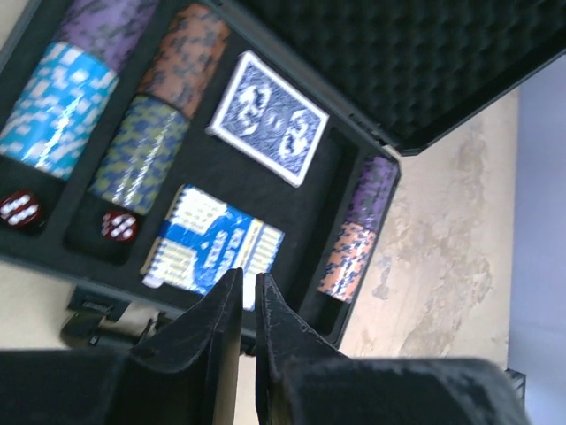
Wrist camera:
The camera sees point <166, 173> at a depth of twenty-five centimetres.
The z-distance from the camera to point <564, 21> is thirty-two centimetres.
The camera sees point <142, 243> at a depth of twenty-five centimetres.
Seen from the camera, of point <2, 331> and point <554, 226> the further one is point <554, 226>.
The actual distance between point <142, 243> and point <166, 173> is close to five centimetres.
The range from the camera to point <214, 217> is twenty-seven centimetres.
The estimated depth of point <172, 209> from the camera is twenty-five centimetres.
